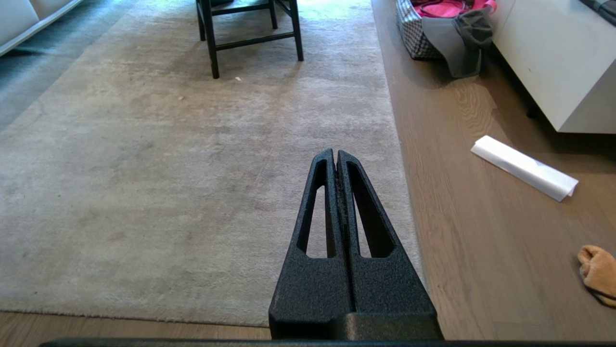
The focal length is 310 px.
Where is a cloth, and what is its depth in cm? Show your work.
Pixel: (598, 272)
Edge pixels: (596, 246), (596, 297)
Span in pixels = 297 − 246 = 51 px
Actual span ≈ 12.3 cm
Distance from the camera = focal length × actual span ÷ span in pixels = 310 × 12.3 ÷ 51 = 74.8 cm
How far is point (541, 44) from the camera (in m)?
1.053
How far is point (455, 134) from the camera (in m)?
1.125
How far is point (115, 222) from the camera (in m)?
0.876
